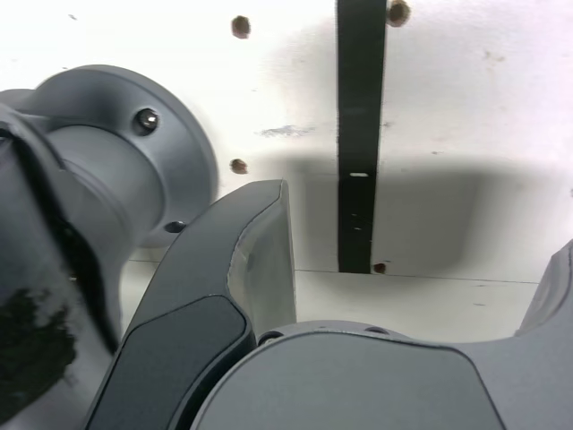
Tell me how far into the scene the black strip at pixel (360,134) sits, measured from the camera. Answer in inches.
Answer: approx. 6.5 in
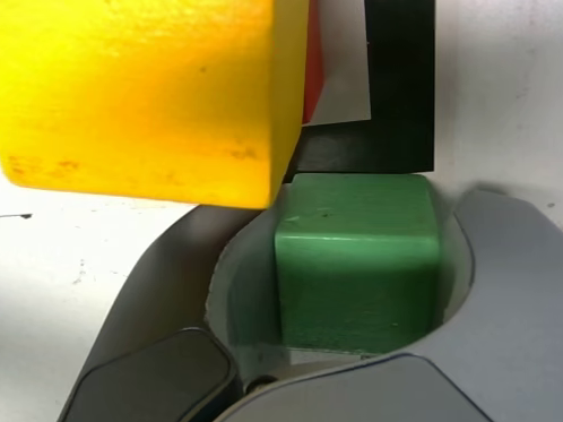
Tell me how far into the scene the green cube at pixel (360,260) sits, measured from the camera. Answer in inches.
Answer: approx. 4.2 in
